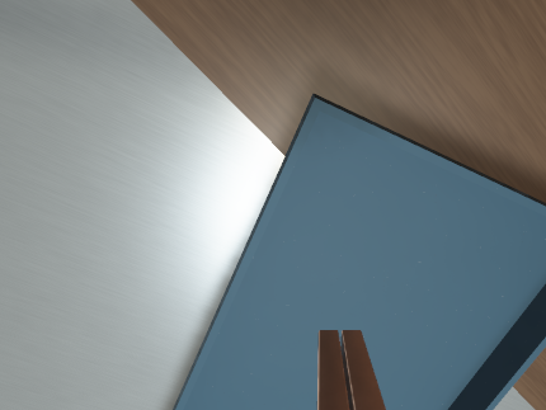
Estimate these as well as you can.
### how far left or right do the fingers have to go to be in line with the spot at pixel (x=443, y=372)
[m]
right by 0.081 m

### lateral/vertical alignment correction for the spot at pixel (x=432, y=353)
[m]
right by 0.072 m, down by 0.097 m

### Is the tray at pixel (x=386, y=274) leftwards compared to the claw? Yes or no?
no

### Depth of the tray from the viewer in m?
0.217 m

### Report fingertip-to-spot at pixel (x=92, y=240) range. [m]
0.171 m

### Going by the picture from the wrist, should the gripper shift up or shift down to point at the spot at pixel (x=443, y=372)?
down

